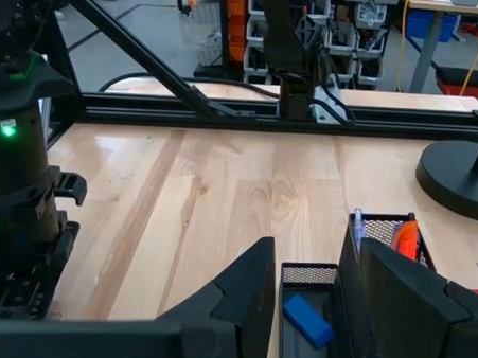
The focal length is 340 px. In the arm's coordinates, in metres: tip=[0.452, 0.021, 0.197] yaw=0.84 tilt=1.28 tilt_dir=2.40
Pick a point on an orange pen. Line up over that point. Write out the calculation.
Orange pen: at (404, 243)
Where the gripper would land: below the picture
Offset right in the picture ≈ 0.077 m
Offset up in the picture ≈ 0.095 m
Picture right, in the arm's axes = (cos(yaw), sin(yaw)) = (cos(0.84), sin(0.84)) = (0.667, 0.745)
Picture up, in the arm's axes = (-sin(yaw), cos(yaw)) = (-0.745, 0.667)
Move = offset right · picture right + offset up · picture up = 0.077 · (0.667, 0.745) + 0.095 · (-0.745, 0.667) = (-0.019, 0.121) m
Goal = tip + move = (0.452, 0.021) + (-0.019, 0.121) = (0.433, 0.142) m
Length of the move = √((-0.019)² + 0.121²) = 0.122 m
Already lined up (within 0.02 m)? 0.122 ≥ 0.02, so no
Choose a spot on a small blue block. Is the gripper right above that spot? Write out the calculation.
Small blue block: at (300, 314)
Where the gripper would land: below the picture
Offset right in the picture ≈ 0.011 m
Offset up in the picture ≈ 0.099 m
Picture right, in the arm's axes = (cos(yaw), sin(yaw)) = (cos(0.84), sin(0.84)) = (0.667, 0.745)
Picture up, in the arm's axes = (-sin(yaw), cos(yaw)) = (-0.745, 0.667)
Move = offset right · picture right + offset up · picture up = 0.011 · (0.667, 0.745) + 0.099 · (-0.745, 0.667) = (-0.066, 0.074) m
Goal = tip + move = (0.452, 0.021) + (-0.066, 0.074) = (0.386, 0.095) m
Length of the move = √((-0.066)² + 0.074²) = 0.099 m
Lined up (within 0.02 m)? 0.099 ≥ 0.02, so no
